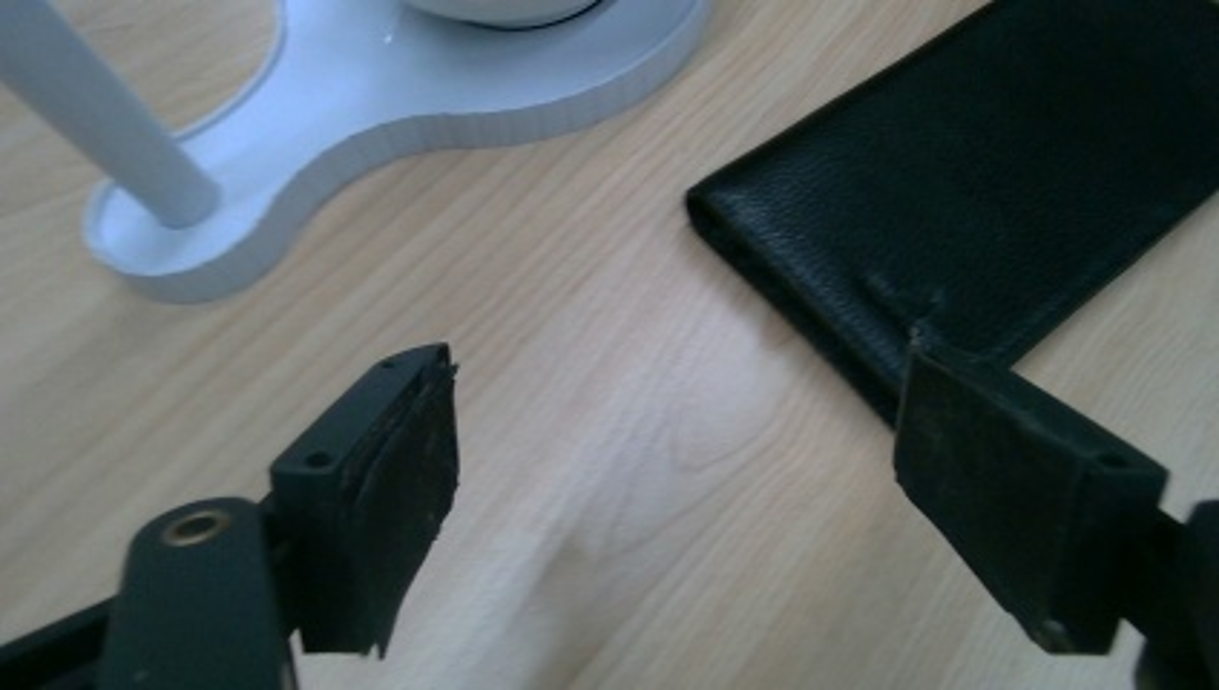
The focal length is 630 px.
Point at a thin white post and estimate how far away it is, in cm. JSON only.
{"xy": [53, 70], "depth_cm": 14.4}
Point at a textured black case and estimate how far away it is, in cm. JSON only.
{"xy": [938, 214], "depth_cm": 17.5}
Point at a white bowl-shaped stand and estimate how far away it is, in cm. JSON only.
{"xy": [386, 81], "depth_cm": 21.2}
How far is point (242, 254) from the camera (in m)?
0.185
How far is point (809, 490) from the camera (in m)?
0.157
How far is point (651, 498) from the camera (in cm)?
15.8
